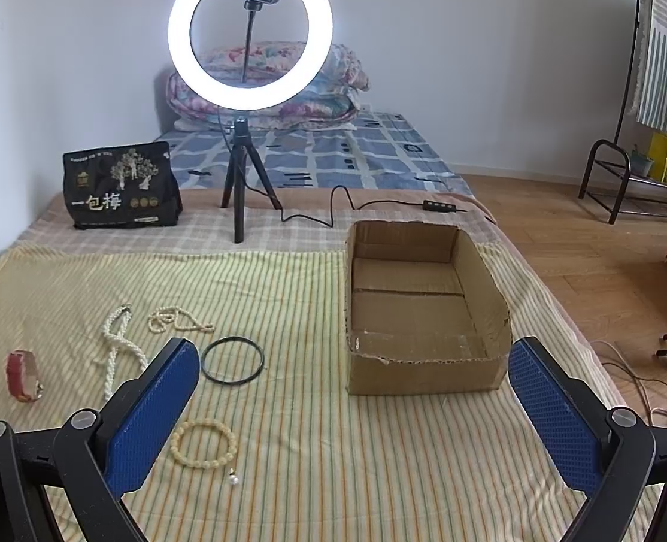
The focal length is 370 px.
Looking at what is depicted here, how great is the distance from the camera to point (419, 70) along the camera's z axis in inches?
62.47

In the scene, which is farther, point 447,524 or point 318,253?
point 318,253

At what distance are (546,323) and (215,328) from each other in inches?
16.83

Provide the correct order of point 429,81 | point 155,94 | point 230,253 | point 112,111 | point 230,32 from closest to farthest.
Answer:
point 230,253, point 112,111, point 155,94, point 230,32, point 429,81

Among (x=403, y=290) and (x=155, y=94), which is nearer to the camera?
(x=403, y=290)

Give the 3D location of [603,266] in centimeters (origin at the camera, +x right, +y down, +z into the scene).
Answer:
(104.4, 0.9, 115.6)

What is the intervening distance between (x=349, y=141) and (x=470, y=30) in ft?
3.31

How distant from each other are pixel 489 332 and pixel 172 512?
1.242ft

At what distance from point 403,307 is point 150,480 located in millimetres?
354

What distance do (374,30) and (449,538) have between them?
1.84 m

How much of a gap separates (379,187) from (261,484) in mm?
714

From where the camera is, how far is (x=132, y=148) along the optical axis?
56.1 cm

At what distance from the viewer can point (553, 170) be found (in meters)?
1.87

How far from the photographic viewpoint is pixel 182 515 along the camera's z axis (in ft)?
0.79

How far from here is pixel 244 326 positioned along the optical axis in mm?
431

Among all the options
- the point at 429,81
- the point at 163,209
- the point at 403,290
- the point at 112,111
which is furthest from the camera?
the point at 429,81

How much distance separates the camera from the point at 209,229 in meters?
0.62

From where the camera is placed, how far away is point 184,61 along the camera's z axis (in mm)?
479

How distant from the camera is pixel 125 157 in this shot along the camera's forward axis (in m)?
0.56

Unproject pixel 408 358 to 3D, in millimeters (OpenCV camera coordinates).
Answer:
(80, 97, 392)

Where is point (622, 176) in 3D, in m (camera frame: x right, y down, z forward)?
(1.427, -0.428, 1.369)

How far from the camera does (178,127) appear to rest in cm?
122.7

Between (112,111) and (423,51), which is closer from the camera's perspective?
(112,111)
